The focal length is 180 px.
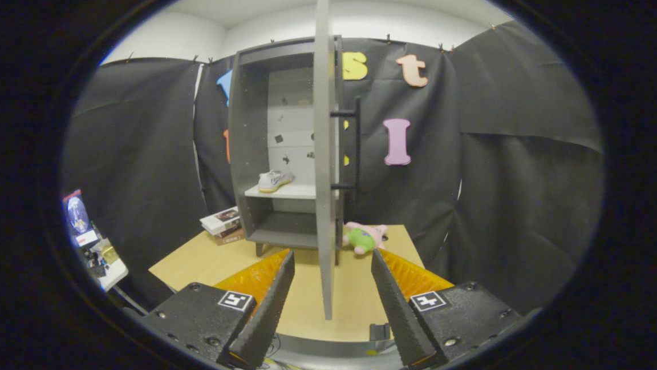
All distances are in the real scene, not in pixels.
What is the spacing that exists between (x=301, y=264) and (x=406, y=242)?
467 mm

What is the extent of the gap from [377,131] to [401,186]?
1.289ft

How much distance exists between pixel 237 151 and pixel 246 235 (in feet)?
1.054

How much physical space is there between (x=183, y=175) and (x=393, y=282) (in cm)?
128.5

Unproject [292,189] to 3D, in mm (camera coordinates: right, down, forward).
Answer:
(-120, 17, 603)

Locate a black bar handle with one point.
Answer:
[355, 143]

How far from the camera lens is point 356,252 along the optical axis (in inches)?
24.76

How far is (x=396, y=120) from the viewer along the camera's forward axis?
905 millimetres

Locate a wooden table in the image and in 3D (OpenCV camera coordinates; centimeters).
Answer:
[211,260], at (-45.5, 34.1, 54.5)

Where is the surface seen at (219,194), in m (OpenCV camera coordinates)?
(-0.770, 0.081, 1.131)

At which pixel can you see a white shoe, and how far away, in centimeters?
[275, 180], 58.1 centimeters

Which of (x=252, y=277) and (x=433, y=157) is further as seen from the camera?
(x=433, y=157)

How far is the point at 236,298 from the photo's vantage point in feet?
0.217

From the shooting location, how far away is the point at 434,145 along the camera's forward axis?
0.927 metres

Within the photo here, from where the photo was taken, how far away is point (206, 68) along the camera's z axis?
83.2cm

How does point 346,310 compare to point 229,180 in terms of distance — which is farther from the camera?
point 229,180

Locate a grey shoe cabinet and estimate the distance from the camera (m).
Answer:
[248, 143], 0.570 m

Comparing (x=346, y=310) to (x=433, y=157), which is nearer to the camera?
(x=346, y=310)

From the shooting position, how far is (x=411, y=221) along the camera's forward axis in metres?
1.069

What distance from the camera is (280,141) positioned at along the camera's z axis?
69.9 cm

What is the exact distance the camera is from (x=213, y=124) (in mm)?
985

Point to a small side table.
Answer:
[114,273]
